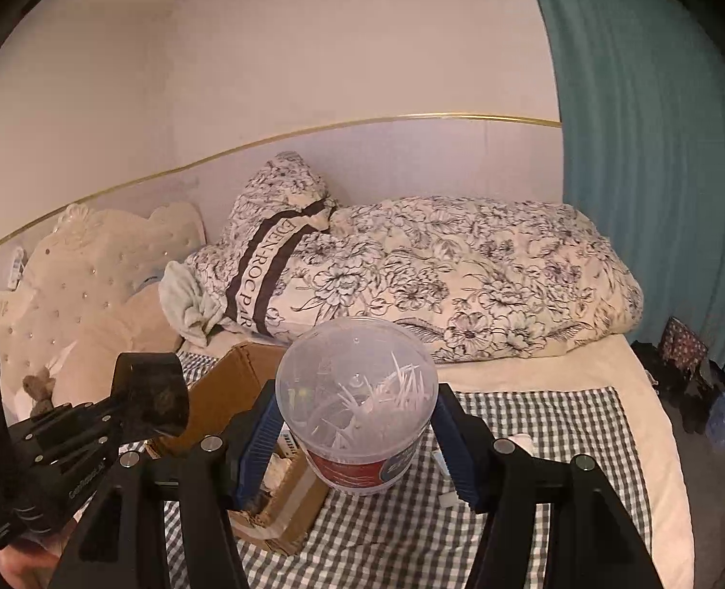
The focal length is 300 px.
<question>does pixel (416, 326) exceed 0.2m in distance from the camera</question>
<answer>yep</answer>
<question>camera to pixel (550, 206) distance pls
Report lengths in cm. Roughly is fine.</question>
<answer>74cm</answer>
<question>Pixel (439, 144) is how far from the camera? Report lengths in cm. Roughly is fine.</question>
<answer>108cm</answer>
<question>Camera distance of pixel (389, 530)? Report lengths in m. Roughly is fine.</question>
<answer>0.31m</answer>
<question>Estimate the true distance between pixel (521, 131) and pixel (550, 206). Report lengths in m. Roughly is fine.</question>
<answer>0.44m</answer>
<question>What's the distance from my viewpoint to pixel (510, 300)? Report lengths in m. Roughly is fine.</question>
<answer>0.58m</answer>
